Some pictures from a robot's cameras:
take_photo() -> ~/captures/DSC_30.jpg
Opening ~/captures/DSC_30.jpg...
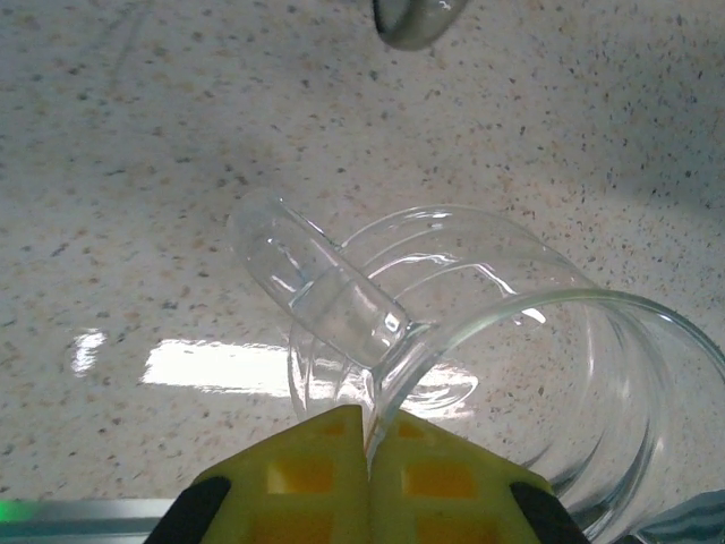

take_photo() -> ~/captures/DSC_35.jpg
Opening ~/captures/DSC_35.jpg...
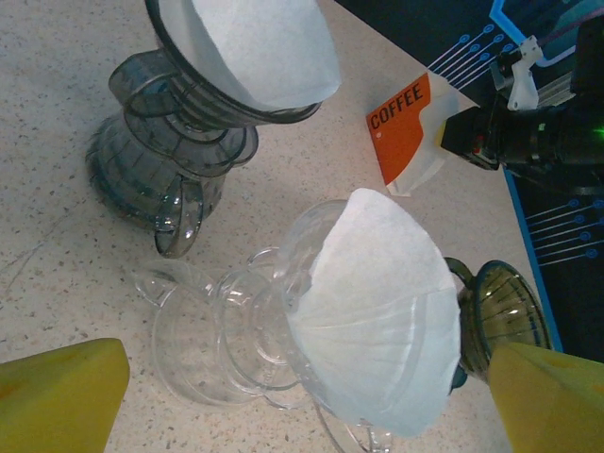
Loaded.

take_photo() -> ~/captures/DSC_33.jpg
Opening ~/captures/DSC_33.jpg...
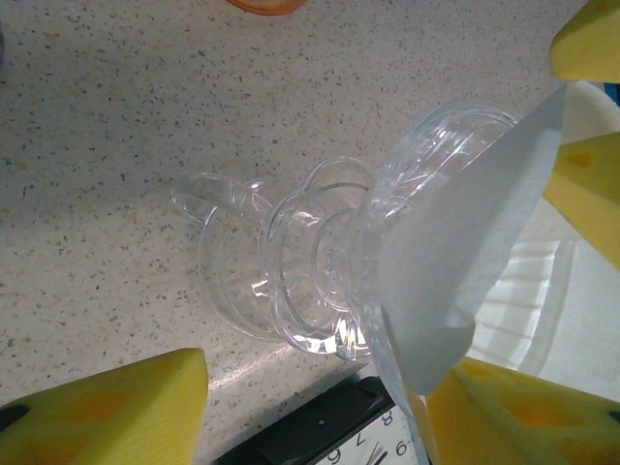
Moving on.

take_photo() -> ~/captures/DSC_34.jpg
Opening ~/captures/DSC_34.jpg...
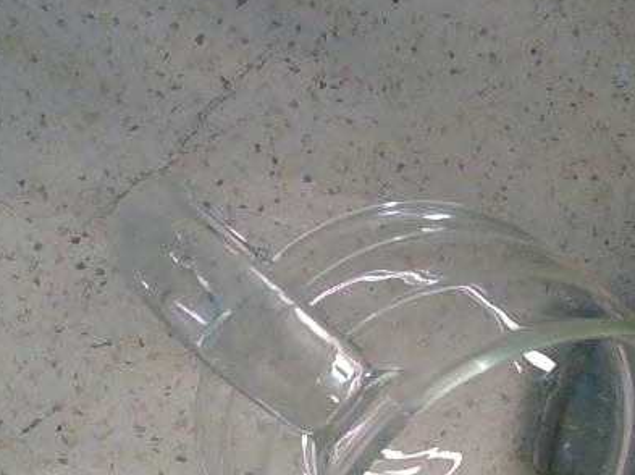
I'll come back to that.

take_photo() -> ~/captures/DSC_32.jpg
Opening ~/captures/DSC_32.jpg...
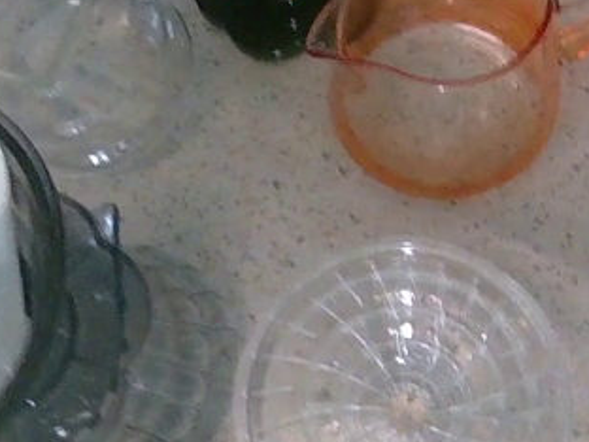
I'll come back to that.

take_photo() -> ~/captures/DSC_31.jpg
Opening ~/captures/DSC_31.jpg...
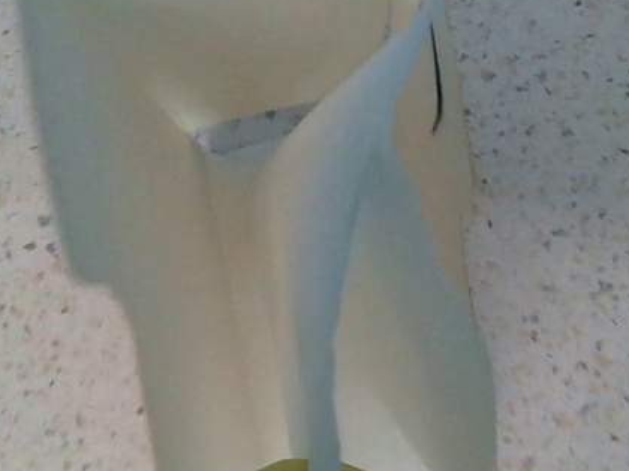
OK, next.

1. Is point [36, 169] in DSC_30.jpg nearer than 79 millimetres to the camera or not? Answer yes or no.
no
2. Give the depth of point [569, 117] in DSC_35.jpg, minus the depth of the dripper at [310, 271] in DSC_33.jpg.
60 millimetres
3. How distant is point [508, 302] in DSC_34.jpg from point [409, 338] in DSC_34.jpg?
42 millimetres
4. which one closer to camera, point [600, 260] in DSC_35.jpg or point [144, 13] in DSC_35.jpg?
point [144, 13] in DSC_35.jpg
